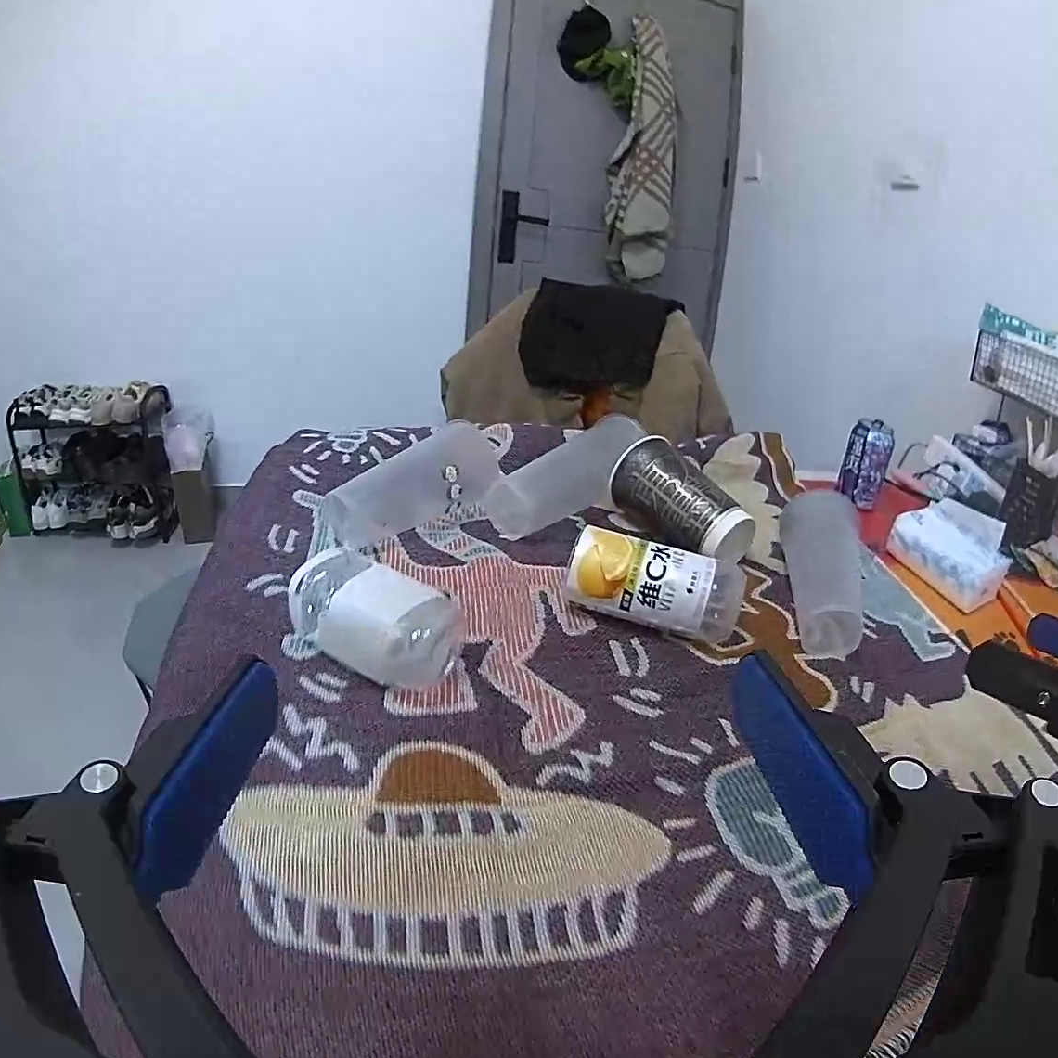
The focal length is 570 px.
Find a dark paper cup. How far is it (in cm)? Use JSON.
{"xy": [669, 496], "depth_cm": 51.7}
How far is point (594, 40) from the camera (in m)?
1.38
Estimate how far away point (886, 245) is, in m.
1.07
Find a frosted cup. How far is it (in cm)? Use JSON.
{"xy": [819, 521], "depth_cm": 46.2}
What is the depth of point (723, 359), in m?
1.91
